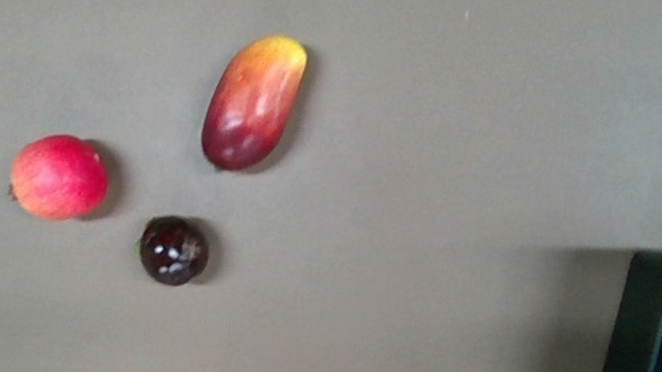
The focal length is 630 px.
With y measured downward from the top of the image, whose center has the lower y number, the dark plum near (173, 245) or the red-and-yellow mango-like fruit near (255, 97)?
Options: the dark plum | the red-and-yellow mango-like fruit
the red-and-yellow mango-like fruit
If I add a logo on one half, which half makes it overlap the dark plum near (173, 245), left or right?
Options: right | left
left
If a grasp were aimed at the exact centre of this view, on which side of the gripper would the dark plum near (173, 245) be, left or right?
Options: right | left
left
